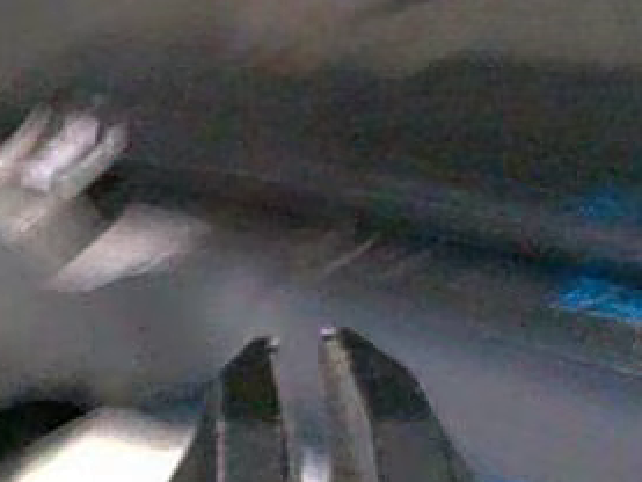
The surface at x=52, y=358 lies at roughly 13.4 inches from the camera.
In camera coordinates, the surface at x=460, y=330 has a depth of 10.6 inches.
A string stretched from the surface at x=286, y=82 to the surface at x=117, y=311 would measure 4.0 inches.
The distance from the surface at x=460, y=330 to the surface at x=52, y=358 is 6.1 inches.
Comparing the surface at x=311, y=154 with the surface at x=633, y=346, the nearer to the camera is the surface at x=633, y=346.
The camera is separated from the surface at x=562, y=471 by 11.1 inches.
